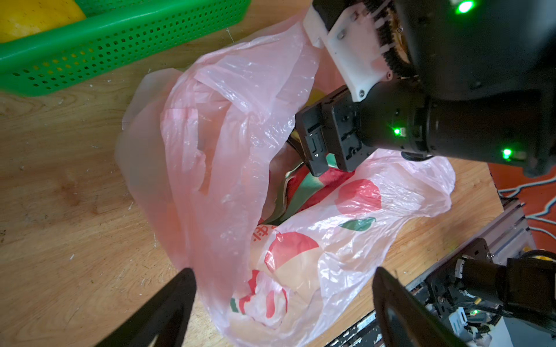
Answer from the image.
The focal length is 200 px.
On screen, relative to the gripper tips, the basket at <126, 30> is higher.
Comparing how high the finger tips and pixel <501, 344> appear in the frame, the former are higher.
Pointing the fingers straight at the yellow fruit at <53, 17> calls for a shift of 202mm left and 121mm up.
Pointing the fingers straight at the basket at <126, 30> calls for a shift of 140mm left and 112mm up.
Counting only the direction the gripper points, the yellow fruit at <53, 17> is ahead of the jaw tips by 152mm.
